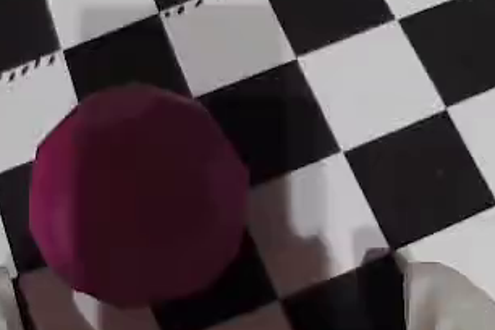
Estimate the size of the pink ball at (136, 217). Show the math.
Actual size ≈ 3.2 cm
Opposite edges: (129, 307), (147, 87)
Apparent size = sqrt((147 - 129)^2 + (307 - 87)^2) = 221 px
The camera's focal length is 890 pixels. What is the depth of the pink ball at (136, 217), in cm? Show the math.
Distance from the camera = focal length * actual size / apparent size = 890 * 3.2 / 221 = 12.9 cm
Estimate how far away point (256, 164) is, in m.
0.15
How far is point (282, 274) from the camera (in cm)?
14.5
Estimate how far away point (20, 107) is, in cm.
15.7
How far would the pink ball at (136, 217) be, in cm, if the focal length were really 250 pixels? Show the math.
Distance from the camera = focal length * actual size / apparent size = 250 * 3.2 / 221 = 3.6 cm
